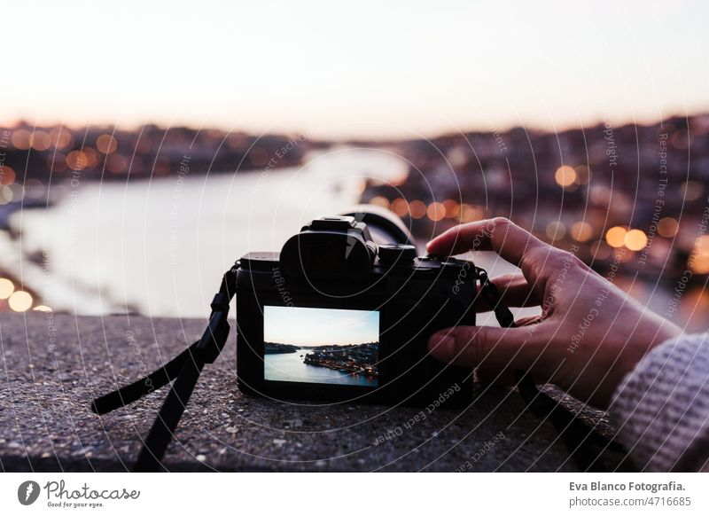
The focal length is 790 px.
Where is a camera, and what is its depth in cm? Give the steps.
Pixel: (351, 316)
Opposite edges: (237, 312), (473, 317)
Size in the image = sqrt((473 - 237)^2 + (317 - 312)^2) = 236 px
True size: about 12.5 cm
Distance = focal length * true size / size in the image = 790 * 12.5 / 236 = 41.8 cm
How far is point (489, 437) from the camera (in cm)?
40.0
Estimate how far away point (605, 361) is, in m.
0.387
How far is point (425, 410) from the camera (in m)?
0.422
